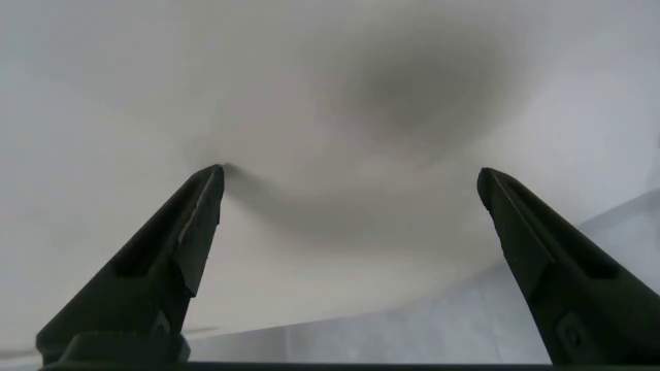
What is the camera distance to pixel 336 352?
2.809 feet

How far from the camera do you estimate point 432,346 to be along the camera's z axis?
70.2 centimetres

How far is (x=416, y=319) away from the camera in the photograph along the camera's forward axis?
735mm

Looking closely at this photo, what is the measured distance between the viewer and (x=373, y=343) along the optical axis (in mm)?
796

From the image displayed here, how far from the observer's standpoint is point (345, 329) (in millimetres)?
852

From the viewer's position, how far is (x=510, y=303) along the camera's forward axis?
62.0 centimetres

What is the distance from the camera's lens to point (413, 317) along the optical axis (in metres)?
0.742
